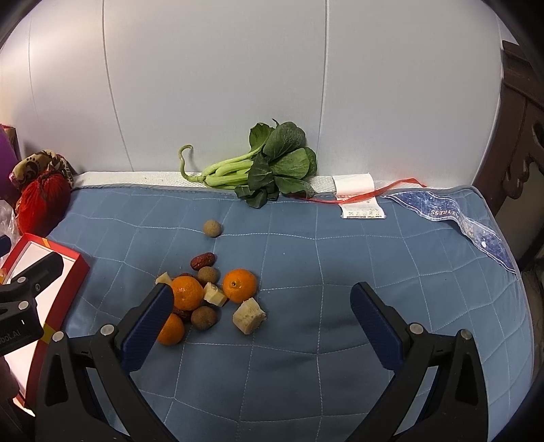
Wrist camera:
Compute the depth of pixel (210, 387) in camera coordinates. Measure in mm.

140 mm

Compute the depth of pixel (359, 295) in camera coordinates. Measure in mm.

94 mm

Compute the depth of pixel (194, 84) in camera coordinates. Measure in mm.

274 mm

